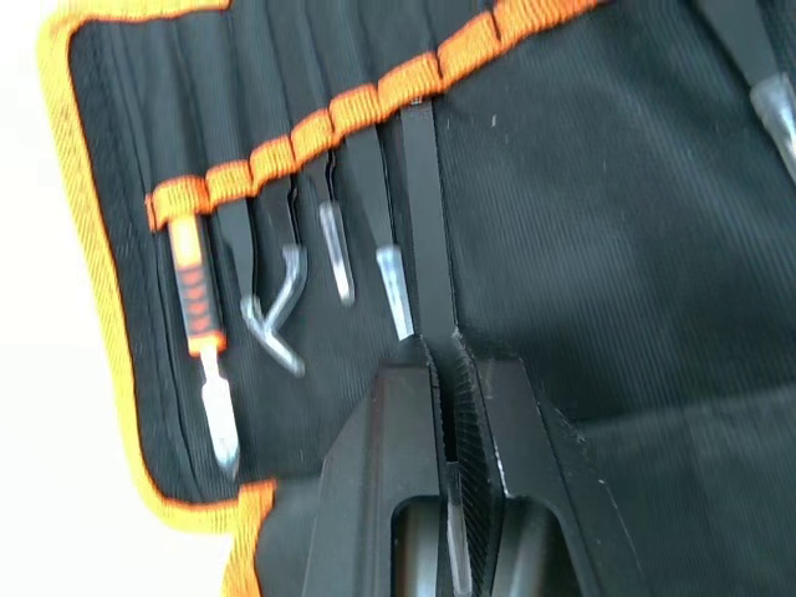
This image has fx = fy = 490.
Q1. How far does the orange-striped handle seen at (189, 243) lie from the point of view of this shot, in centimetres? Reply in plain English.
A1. The estimated depth of the orange-striped handle seen at (189, 243) from the camera is 13.3 centimetres.

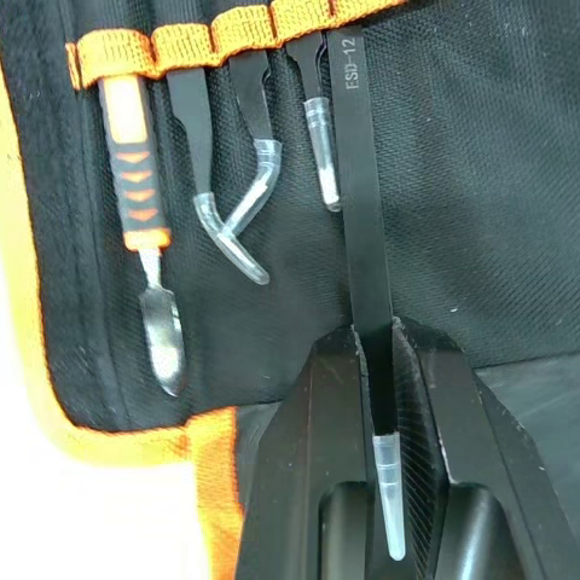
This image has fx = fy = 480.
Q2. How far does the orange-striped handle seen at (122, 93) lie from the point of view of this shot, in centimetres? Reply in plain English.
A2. The estimated depth of the orange-striped handle seen at (122, 93) from the camera is 10.4 centimetres.

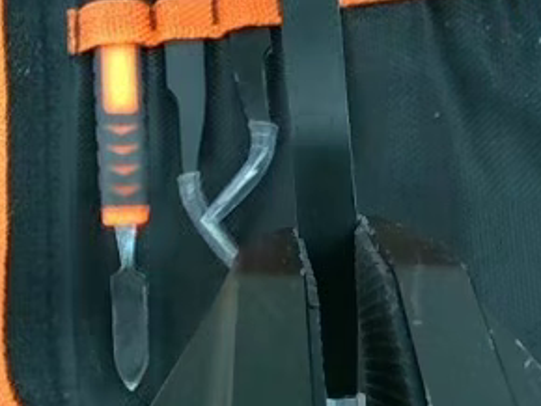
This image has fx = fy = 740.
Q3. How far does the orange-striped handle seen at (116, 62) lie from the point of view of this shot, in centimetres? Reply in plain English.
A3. The estimated depth of the orange-striped handle seen at (116, 62) from the camera is 16.1 centimetres.

